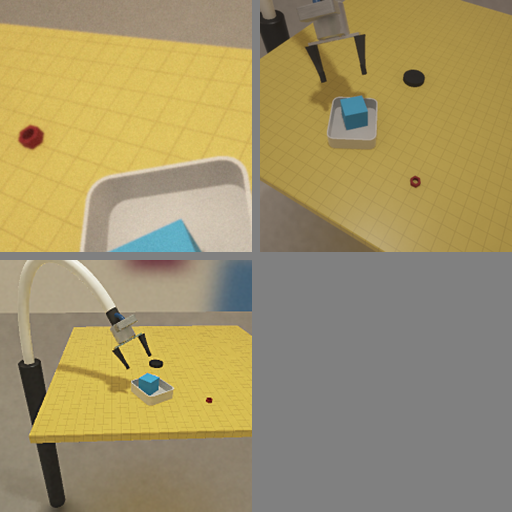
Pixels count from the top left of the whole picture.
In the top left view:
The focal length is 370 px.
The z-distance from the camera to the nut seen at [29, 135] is 13.8 inches.
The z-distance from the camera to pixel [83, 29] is 83.4 inches.
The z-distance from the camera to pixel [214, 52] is 13.0 inches.
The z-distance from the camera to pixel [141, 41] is 14.9 inches.
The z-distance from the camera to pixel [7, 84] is 16.5 inches.
